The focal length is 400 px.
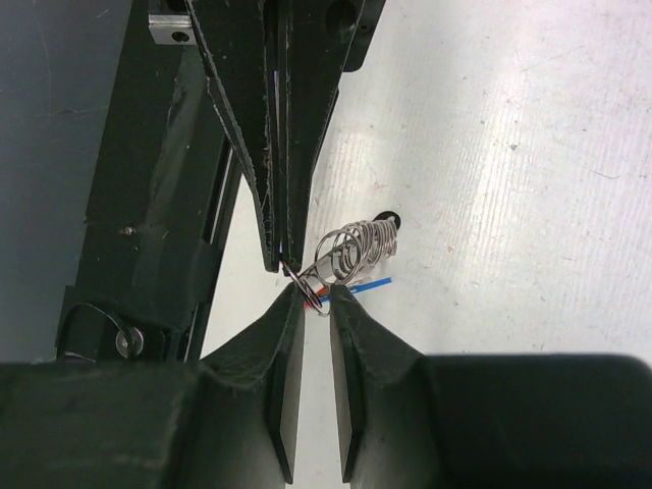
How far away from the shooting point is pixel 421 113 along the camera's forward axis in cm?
33.2

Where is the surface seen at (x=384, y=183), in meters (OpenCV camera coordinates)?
(0.051, -0.050, 0.337)

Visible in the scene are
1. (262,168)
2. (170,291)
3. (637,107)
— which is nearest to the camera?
(262,168)

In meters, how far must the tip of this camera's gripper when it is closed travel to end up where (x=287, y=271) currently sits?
0.018

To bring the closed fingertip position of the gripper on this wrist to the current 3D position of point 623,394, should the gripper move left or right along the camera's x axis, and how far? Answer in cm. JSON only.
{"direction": "right", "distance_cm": 2.7}

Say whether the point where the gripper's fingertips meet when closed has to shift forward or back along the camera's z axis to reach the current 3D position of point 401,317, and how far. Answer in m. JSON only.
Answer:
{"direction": "forward", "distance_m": 0.181}

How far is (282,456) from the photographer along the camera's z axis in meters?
0.081

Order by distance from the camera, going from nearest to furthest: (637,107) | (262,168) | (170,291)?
(262,168), (637,107), (170,291)

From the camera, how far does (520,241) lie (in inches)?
12.26

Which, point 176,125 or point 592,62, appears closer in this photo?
point 592,62

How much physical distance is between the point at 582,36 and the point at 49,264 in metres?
0.530

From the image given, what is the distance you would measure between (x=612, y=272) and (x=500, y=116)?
14.5cm

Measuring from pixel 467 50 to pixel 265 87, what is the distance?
0.285m

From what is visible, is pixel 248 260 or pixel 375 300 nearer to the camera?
pixel 375 300

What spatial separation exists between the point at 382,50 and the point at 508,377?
358 millimetres

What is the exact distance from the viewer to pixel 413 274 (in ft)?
1.079

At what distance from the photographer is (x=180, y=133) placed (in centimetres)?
38.4

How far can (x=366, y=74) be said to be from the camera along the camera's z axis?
34.4 centimetres

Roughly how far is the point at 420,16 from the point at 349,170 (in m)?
0.142

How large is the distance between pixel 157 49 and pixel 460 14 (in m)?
0.285

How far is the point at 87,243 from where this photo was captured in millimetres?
403

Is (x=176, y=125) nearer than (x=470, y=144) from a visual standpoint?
No

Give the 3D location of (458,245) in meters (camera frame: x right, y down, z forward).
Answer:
(0.108, 0.001, 0.322)

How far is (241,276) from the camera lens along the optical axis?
36.3cm

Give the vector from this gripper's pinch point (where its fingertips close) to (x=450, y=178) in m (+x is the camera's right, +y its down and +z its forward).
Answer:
(0.106, -0.071, 0.176)

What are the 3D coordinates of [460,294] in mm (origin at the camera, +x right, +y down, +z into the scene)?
(110, 41, 320)

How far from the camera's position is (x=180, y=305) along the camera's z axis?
0.377 metres
